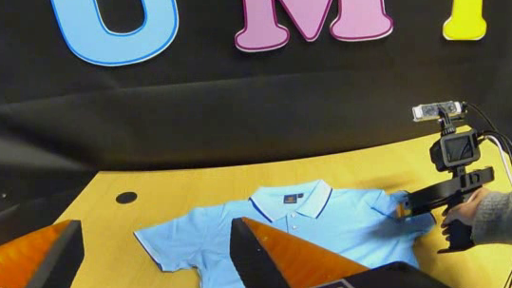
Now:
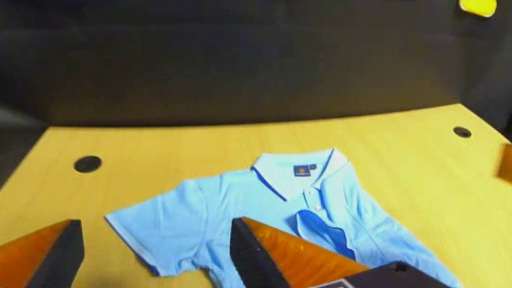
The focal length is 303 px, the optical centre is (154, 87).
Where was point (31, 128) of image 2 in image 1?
[85, 172]
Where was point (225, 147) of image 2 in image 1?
[233, 182]
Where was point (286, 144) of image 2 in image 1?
[284, 177]
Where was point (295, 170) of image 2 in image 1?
[285, 198]
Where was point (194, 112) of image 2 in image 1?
[208, 155]
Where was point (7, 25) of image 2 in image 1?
[61, 96]
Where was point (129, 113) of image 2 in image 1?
[158, 158]
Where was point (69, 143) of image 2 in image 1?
[114, 182]
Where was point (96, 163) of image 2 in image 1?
[133, 196]
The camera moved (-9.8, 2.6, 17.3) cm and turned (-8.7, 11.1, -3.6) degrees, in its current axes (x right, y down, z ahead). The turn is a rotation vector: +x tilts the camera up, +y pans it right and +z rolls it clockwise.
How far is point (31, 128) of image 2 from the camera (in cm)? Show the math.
Match in image 1: (85, 172)
Lens distortion: too large to triangulate
Depth by eye ≈ 61.9 cm
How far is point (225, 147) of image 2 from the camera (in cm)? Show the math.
Match in image 1: (233, 182)
Lens distortion: too large to triangulate
Depth by eye ≈ 56.2 cm
